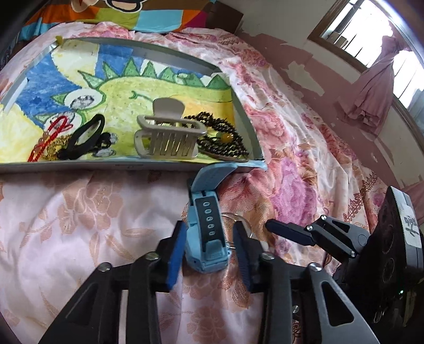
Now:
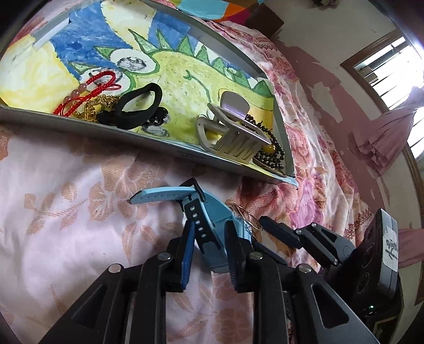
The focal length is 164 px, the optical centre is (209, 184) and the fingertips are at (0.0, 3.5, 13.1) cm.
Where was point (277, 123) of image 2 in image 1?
[238, 111]
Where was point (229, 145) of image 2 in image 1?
[161, 147]
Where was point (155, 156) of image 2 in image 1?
[108, 174]
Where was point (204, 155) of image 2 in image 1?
[141, 162]
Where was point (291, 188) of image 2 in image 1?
[265, 171]
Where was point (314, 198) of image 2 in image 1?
[302, 176]
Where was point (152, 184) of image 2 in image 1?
[109, 198]
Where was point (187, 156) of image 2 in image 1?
[130, 167]
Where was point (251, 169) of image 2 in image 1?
[198, 163]
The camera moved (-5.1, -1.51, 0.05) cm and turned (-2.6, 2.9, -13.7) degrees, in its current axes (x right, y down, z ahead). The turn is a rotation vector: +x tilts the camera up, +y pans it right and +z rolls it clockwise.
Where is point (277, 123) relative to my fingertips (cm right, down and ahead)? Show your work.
Same point in image 1: (238, 111)
Lens distortion: too large to triangulate
Depth ≈ 24.7 cm
Right of the camera ≈ 11.5 cm
Down from the camera ≈ -10.3 cm
From the fingertips = (right, down, depth) - fingertips = (11.5, -10.3, 24.7) - (0.0, 3.5, 13.1) = (11.5, -13.8, 11.6) cm
Between the fingers? no
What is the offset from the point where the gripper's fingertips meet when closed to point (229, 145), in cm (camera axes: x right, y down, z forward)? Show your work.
Same point in image 1: (161, 147)
Lens distortion: small
With the camera's turn undone = (161, 147) rotated by (2.6, -2.9, 13.7) degrees = (163, 127)
Parallax in x = 163 - 229 = -66 px
Pixels from centre = 163 - 209 = -46 px
Depth = (focal length · move right - pixels from centre · move ahead) / parallax = (164 · (-5.1) - (-46) · 0.05) / (-66) = (-836.4 - (-2.3)) / (-66) = -834.1 / (-66) = 12.6 cm
Right of the camera = (x - centre x) · depth / focal length = (229 - 209) · 12.6 / 164 = 1.5 cm
Down from the camera = (y - centre y) · depth / focal length = (145 - 184) · 12.6 / 164 = -3.0 cm
From the fingertips = (right, down, depth) - fingertips = (1.5, -3.0, 12.6) - (0.0, 3.5, 13.1) = (1.5, -6.5, -0.5) cm
Between the fingers? no
